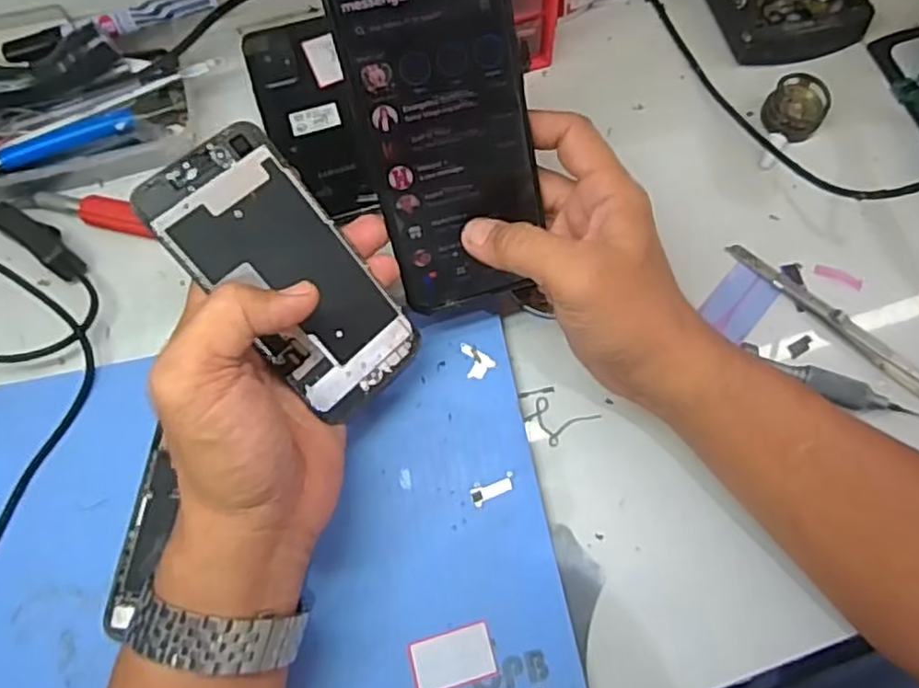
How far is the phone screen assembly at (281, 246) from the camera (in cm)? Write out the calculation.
Endpoints: (184, 154), (369, 394)
True span ≈ 13.7 cm
Span in pixels = sqrt((369 - 184)^2 + (394 - 154)^2) = 303 px
Focal length ≈ 690 px
Depth = focal length * true span / span in pixels = 690 * 13.7 / 303 = 31.2 cm
